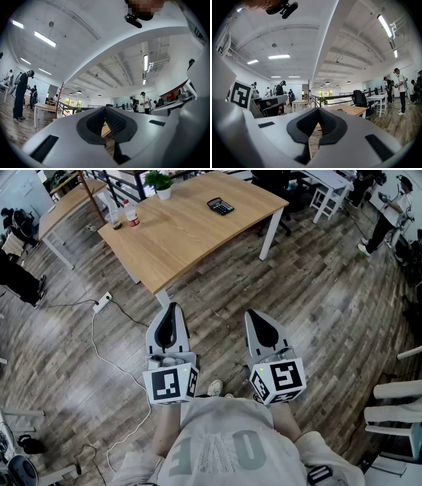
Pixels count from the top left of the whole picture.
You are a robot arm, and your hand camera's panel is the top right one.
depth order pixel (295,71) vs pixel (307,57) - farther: pixel (295,71)
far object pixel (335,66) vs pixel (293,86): pixel (293,86)
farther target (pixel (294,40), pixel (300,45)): pixel (300,45)
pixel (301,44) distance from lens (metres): 2.30
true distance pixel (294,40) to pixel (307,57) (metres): 1.56
